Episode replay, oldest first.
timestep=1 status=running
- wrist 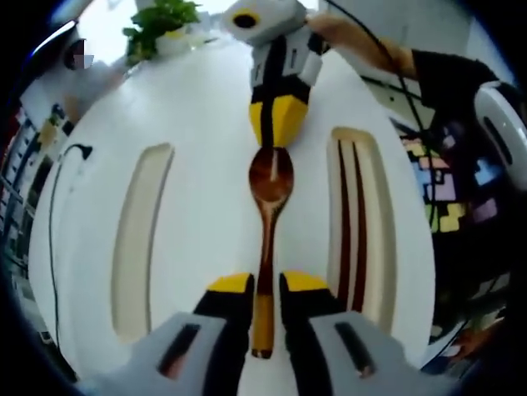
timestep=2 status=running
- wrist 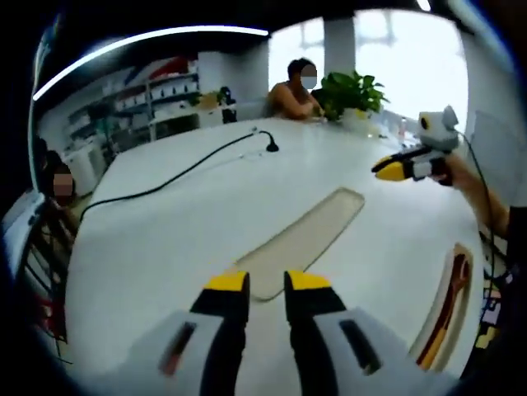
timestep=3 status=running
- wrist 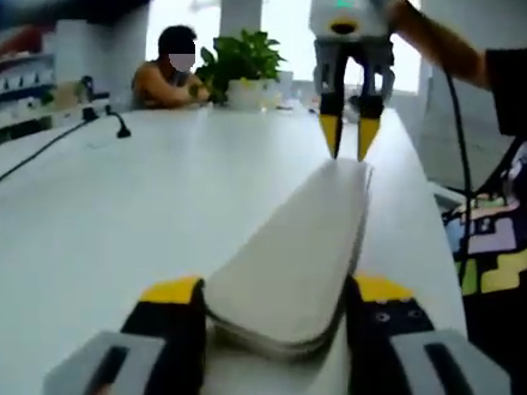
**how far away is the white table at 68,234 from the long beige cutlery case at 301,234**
19.0cm.

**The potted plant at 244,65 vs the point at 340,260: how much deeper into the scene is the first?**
83.5cm.

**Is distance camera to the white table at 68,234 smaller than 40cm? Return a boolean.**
True

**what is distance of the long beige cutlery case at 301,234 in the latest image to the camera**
14.1cm.

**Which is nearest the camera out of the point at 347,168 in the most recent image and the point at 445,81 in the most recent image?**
The point at 347,168 in the most recent image.

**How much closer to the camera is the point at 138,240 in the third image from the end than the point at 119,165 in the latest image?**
18.7cm.

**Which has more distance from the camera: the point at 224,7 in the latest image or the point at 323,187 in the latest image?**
The point at 224,7 in the latest image.

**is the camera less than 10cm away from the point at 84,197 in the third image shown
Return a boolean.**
False

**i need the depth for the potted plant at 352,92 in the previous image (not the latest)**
72.4cm.

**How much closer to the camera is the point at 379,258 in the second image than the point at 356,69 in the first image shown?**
136.3cm.

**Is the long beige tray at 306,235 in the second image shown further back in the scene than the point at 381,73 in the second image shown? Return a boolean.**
False

